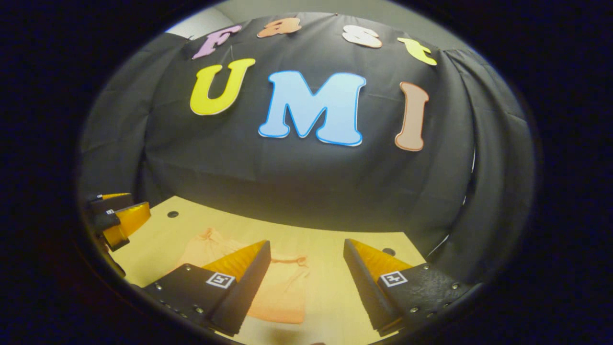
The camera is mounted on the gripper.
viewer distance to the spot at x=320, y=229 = 59 centimeters
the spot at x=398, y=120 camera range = 47 centimeters
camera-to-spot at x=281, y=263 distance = 37 centimeters
